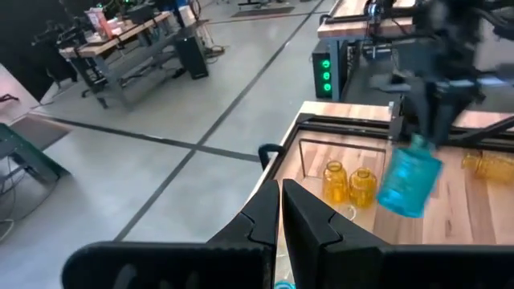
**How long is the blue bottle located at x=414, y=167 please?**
Approx. 10.1 cm.

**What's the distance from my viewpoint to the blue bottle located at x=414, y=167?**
Approx. 32.7 cm.

